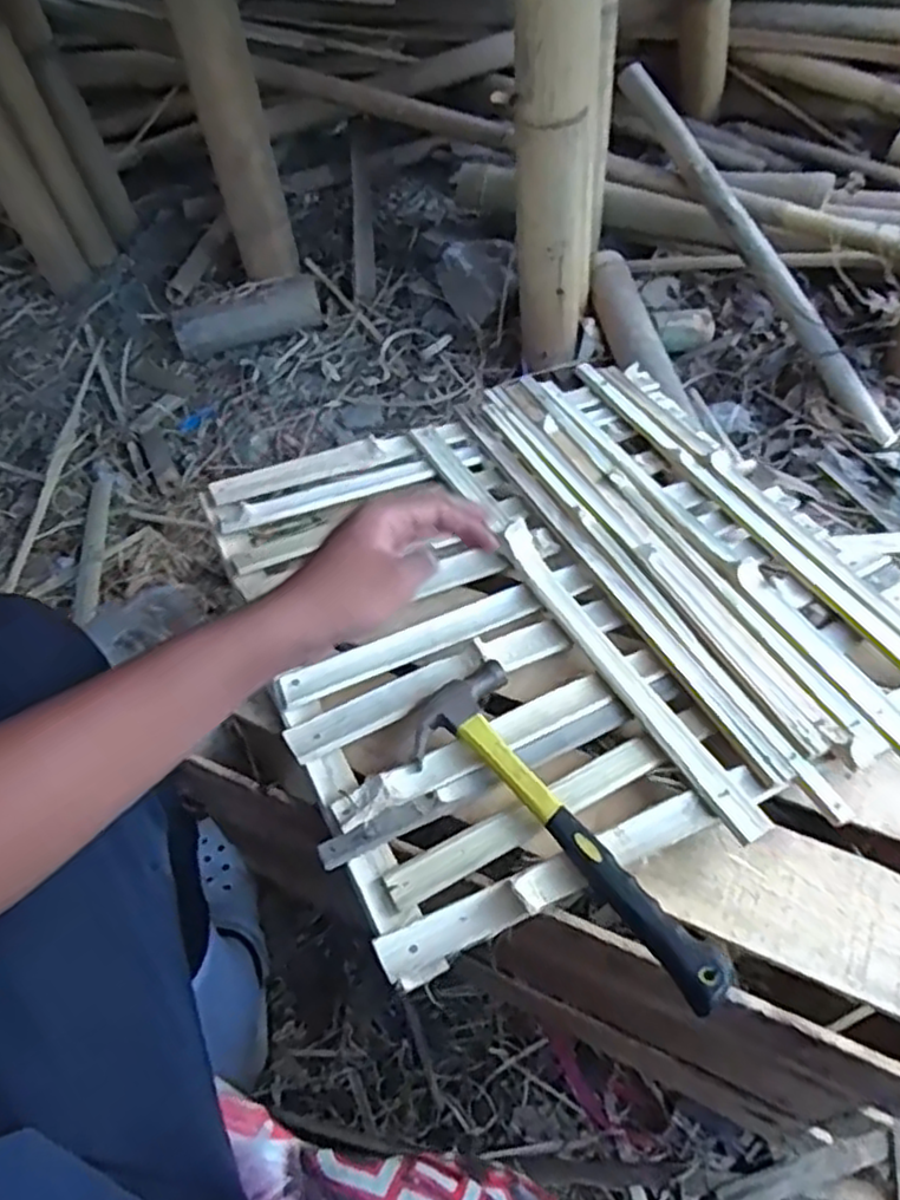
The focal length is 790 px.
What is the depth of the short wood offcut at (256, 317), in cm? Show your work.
Endpoints: (174, 337), (317, 295)
True span ≈ 26.8 cm
Apparent span = sqrt((317 - 174)^2 + (337 - 295)^2) = 149 px
Depth = focal length * true span / apparent span = 790 * 26.8 / 149 = 142.1 cm
